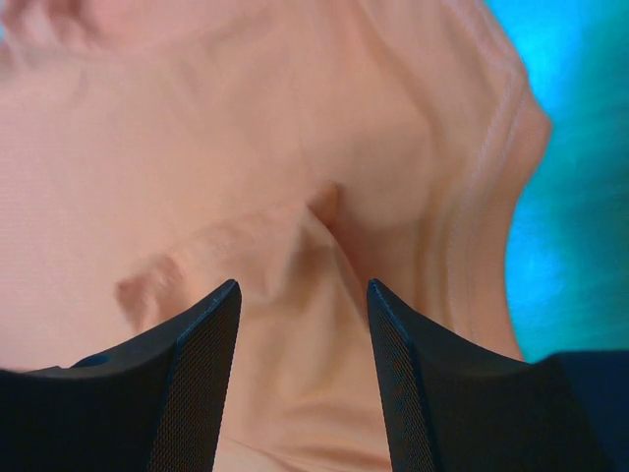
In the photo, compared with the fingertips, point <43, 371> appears lower.
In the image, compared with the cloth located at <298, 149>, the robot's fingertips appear lower.
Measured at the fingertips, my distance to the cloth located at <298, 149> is 74 mm.
